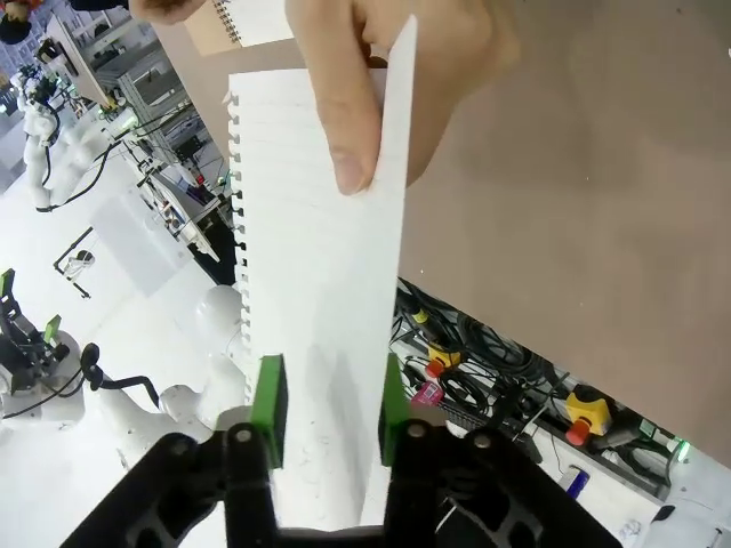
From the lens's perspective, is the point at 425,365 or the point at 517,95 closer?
the point at 517,95

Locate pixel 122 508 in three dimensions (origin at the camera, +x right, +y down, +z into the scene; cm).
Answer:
(-5.4, 5.0, 7.1)

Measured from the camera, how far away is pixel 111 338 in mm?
2377

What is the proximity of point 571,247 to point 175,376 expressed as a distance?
9.176 feet

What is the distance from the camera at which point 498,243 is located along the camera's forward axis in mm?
366

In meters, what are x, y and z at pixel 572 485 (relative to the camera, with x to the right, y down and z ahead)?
(0.470, 0.461, 0.788)

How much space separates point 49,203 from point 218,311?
5.949 feet

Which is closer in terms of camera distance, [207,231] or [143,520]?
[143,520]

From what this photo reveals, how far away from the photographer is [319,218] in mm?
155

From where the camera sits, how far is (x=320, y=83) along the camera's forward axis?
0.117m

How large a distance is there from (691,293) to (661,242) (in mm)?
48

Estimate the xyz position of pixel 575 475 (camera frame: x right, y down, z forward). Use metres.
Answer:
(0.480, 0.442, 0.802)

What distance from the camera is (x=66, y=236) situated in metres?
2.180

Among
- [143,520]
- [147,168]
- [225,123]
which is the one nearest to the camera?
[143,520]

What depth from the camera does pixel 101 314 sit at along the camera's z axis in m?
2.335

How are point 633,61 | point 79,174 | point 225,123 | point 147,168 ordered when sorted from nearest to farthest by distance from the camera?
1. point 633,61
2. point 225,123
3. point 79,174
4. point 147,168

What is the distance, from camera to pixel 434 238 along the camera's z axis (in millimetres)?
441

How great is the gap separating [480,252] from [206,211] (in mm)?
2359

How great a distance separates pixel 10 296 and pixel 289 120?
501 mm

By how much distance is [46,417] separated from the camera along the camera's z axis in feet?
1.505

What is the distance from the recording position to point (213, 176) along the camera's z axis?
9.568 ft

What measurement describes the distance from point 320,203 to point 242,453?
0.094m

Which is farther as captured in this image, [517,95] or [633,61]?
[517,95]
